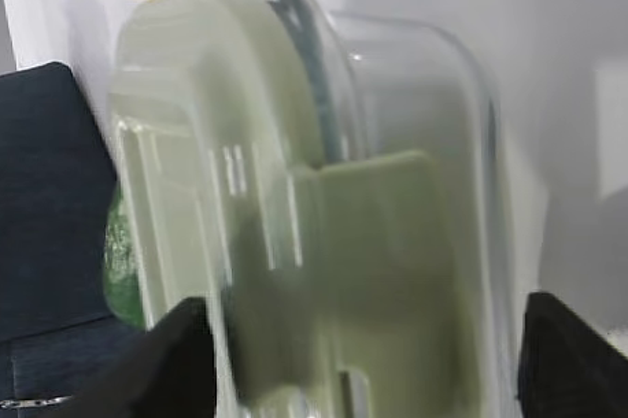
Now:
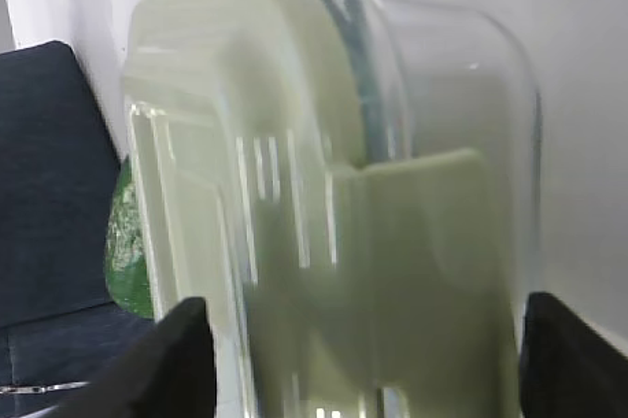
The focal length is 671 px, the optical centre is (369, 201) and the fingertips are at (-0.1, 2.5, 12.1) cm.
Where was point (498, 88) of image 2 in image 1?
[453, 96]
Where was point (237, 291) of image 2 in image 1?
[217, 292]
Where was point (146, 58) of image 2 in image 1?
[129, 75]
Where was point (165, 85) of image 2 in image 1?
[147, 101]
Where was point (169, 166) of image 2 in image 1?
[155, 178]
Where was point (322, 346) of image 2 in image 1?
[290, 336]
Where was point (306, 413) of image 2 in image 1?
[279, 401]
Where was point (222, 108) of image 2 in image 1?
[195, 120]
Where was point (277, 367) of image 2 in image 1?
[252, 361]
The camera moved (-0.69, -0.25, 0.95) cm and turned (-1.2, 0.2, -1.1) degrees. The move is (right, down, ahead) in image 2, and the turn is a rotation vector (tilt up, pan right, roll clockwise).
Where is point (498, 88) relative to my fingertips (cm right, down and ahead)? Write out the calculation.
Match in image 1: (453, 96)
Lens distortion: small
Without the rotation = (453, 96) rotated by (1.2, -0.2, 1.1) degrees = (453, 83)
Shift in x = 453 - 498 = -45 px
Pixels from centre = 453 - 369 = 84 px
Depth = (focal length * move right - pixels from centre * move ahead) / shift = (671 * (-0.69) - 84 * 0.95) / (-45) = (-462.99 - 79.8) / (-45) = -542.79 / (-45) = 12.1 cm
Right of the camera = (x - centre x) * depth / focal length = (498 - 369) * 12.1 / 671 = 2.3 cm
Down from the camera = (y - centre y) * depth / focal length = (88 - 201) * 12.1 / 671 = -2.0 cm
Offset = (right, down, depth) - fingertips = (2.3, -2.0, 12.1) - (-0.1, 2.5, 12.1) = (2.4, -4.5, 0.0) cm
Between the fingers? no
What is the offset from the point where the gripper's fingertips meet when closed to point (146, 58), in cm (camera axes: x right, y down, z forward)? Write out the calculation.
Match in image 1: (129, 75)
Lens distortion: small
Without the rotation = (129, 75) rotated by (1.2, -0.2, 1.1) degrees = (128, 56)
Shift in x = 128 - 146 = -18 px
Pixels from centre = 128 - 369 = -241 px
Depth = (focal length * move right - pixels from centre * move ahead) / shift = (671 * (-0.69) - (-241) * 0.95) / (-18) = (-462.99 - (-228.95)) / (-18) = -234.04 / (-18) = 13.0 cm
Right of the camera = (x - centre x) * depth / focal length = (146 - 369) * 13.0 / 671 = -4.3 cm
Down from the camera = (y - centre y) * depth / focal length = (58 - 201) * 13.0 / 671 = -2.8 cm
Offset = (right, down, depth) - fingertips = (-4.3, -2.8, 13.0) - (-0.1, 2.5, 12.1) = (-4.2, -5.3, 0.9) cm
Between the fingers? no
